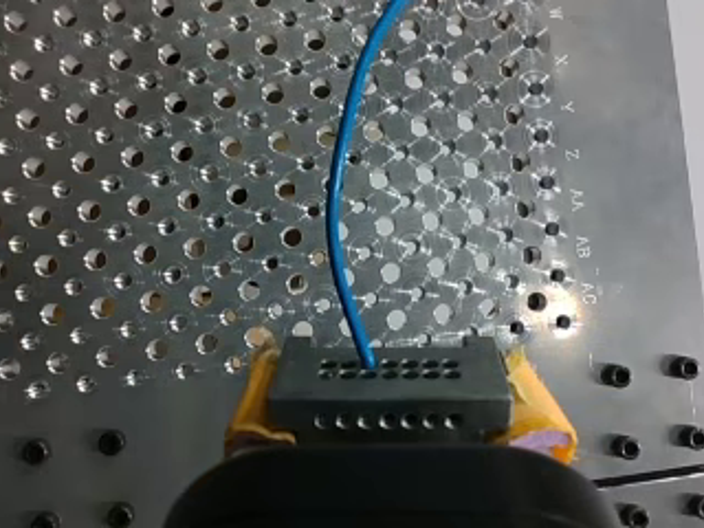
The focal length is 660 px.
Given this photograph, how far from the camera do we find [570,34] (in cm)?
28.3

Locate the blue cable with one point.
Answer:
(333, 221)

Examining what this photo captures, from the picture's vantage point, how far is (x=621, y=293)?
279 mm

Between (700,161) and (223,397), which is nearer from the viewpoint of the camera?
(223,397)

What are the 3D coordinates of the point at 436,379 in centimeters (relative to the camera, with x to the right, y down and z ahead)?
(1.4, 2.0, 11.1)

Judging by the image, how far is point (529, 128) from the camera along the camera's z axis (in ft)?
0.922

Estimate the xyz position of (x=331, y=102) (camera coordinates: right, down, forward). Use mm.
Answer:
(-9, -68, 280)

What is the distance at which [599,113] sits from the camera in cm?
28.2

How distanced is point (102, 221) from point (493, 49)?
0.178m

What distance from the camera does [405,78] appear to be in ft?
0.924

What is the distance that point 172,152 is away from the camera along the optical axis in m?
0.279

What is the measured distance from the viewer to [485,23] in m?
0.282

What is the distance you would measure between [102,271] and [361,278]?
0.349ft

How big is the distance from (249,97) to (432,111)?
7.7 cm

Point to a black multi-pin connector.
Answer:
[392, 381]

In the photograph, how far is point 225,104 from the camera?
28.5 centimetres
